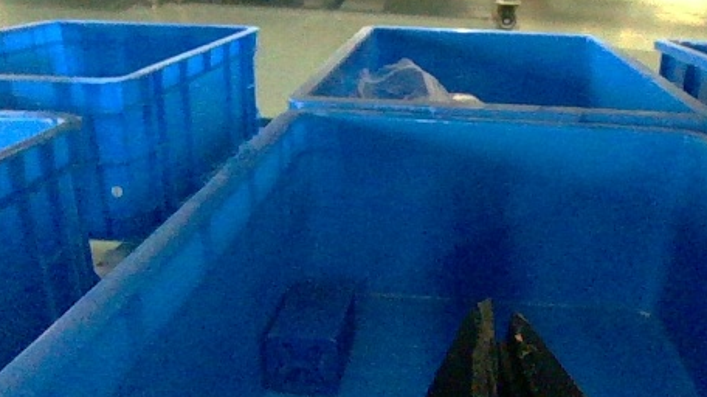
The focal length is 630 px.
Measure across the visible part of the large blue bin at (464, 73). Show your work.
Actual size ≈ 33.9 cm
Edge pixels: (325, 65), (668, 85)
Size in pixels = √((668 - 325)² + (85 - 65)²) = 344 px
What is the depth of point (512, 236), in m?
0.502
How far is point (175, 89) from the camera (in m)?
0.663
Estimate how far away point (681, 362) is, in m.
0.453
